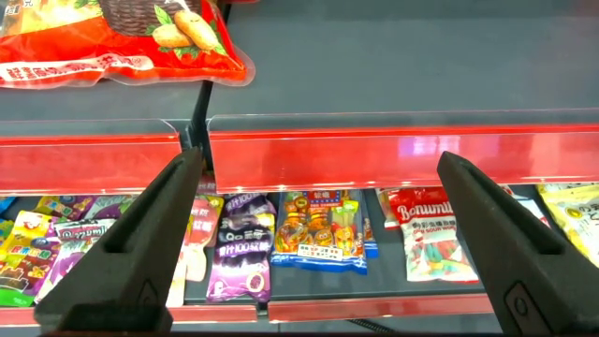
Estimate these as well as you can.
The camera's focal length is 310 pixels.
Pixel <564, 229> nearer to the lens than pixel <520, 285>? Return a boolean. false
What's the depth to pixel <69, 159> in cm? about 16.9 cm
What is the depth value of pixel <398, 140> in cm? about 17.5 cm
